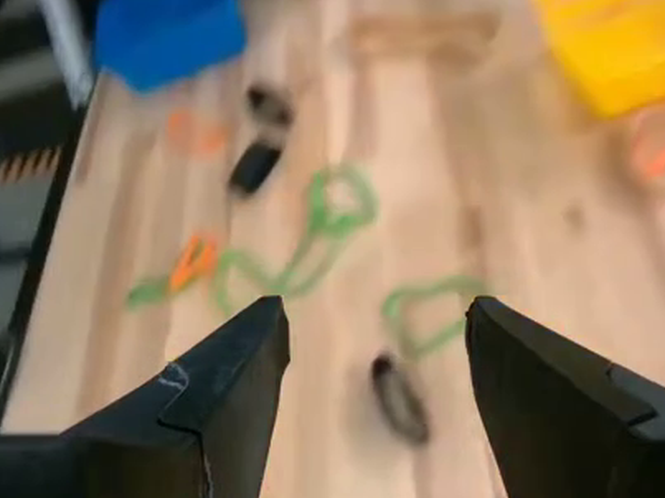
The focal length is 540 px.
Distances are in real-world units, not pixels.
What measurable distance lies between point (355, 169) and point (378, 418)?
7.76 inches

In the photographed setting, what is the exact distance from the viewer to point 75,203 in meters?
0.521

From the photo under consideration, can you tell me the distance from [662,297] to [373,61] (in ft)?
1.010

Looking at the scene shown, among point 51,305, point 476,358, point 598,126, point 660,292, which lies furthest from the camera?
point 51,305

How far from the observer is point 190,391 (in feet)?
0.218

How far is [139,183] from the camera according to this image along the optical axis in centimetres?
50.6

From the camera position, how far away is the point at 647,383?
71 mm

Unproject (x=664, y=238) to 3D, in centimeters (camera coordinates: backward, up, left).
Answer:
(-33.5, 0.7, -20.9)

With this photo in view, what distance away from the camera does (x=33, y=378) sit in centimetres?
43.6

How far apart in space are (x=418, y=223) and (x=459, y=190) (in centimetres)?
4.0

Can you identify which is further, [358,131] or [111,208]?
[111,208]

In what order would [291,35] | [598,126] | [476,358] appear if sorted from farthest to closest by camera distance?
[291,35] > [598,126] > [476,358]

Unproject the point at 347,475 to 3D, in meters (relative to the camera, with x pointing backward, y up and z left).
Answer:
(-0.328, -0.137, -0.009)

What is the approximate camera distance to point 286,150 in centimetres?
46.9

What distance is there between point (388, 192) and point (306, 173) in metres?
0.076

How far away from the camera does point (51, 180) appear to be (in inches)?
21.66

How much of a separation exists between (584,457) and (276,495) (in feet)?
0.995

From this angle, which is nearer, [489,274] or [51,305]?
[489,274]

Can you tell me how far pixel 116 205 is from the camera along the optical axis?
0.502 metres

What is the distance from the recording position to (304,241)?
41.8 centimetres

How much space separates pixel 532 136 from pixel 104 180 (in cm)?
39.4

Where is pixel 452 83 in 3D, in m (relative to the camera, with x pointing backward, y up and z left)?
(-0.447, 0.140, -0.102)
